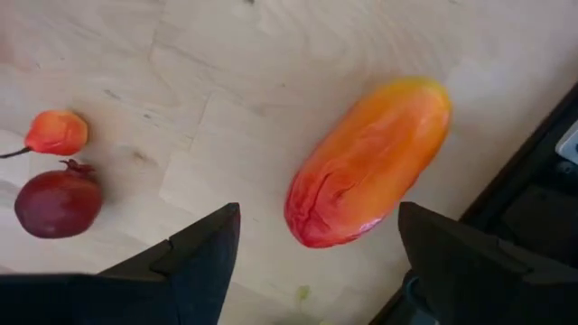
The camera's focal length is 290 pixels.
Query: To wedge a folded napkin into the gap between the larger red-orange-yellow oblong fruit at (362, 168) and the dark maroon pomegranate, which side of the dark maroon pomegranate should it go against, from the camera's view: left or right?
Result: Right
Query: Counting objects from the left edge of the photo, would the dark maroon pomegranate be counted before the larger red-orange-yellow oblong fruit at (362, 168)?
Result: Yes
